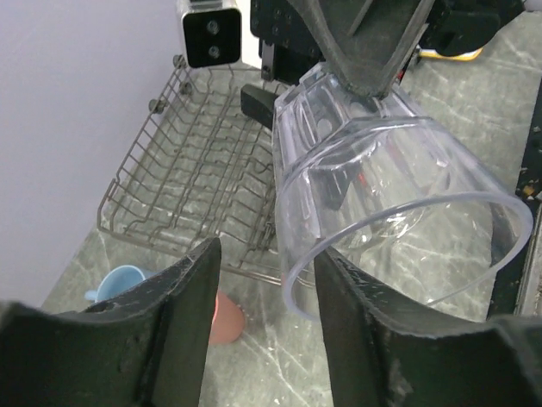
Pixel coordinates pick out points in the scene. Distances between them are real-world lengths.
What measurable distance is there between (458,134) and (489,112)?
65 mm

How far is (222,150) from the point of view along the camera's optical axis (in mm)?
691

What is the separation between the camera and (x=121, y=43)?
2.085 ft

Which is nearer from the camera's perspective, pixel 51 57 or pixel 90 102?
pixel 51 57

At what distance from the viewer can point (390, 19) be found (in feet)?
0.469

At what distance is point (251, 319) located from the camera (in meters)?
0.517

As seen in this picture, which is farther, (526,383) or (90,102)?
(90,102)

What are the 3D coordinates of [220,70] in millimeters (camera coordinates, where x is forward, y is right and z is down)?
(813, -122, -321)

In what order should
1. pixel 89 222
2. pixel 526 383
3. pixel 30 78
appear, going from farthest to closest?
1. pixel 89 222
2. pixel 30 78
3. pixel 526 383

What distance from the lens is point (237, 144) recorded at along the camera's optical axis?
2.256 ft

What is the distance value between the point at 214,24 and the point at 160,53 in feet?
1.857

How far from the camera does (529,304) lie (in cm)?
42.2

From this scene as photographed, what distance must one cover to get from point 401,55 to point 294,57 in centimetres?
10.4

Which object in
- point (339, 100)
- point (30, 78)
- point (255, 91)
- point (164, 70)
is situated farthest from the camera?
point (164, 70)

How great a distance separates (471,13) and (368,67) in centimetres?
17.3

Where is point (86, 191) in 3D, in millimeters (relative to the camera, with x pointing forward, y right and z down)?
(663, -365, -23)

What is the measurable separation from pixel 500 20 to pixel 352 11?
0.182m

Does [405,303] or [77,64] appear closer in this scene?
[405,303]

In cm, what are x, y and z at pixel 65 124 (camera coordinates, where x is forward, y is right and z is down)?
(58.8, -36.3, -13.9)

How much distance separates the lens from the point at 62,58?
1.813ft

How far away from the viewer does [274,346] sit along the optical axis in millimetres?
490

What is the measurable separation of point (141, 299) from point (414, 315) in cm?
6.6

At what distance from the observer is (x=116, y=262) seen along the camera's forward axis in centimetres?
63.9
